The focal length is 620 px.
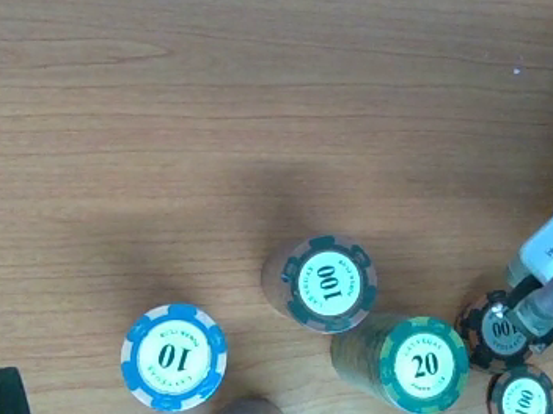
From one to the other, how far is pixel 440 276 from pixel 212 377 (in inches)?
5.82

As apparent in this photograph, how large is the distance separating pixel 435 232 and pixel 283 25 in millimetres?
140

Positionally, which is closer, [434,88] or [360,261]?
[360,261]

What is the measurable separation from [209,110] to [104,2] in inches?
3.09

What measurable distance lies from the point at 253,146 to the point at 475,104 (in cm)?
13.0

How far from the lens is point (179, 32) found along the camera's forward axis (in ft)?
1.060

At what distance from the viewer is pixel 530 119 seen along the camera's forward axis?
0.350 m

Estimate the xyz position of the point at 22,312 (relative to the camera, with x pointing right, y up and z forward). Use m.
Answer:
(-0.119, -0.050, 0.294)

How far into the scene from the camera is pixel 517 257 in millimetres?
223

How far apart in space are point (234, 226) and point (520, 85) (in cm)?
18.7

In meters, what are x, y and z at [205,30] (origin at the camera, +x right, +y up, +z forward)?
(-0.038, 0.094, 0.325)

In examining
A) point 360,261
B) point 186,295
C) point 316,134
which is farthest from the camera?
point 316,134

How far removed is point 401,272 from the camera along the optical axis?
326 mm

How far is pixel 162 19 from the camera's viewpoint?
322 millimetres

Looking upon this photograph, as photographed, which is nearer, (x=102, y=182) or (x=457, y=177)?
(x=102, y=182)

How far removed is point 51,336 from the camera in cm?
29.4

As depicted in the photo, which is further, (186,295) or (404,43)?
(404,43)

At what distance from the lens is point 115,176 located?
30.9cm

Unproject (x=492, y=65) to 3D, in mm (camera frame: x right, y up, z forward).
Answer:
(126, 83, 350)

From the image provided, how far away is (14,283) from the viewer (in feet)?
0.967

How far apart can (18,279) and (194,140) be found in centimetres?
10.8

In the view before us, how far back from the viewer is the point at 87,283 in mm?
300

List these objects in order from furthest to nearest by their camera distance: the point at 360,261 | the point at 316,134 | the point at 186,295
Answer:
1. the point at 316,134
2. the point at 186,295
3. the point at 360,261
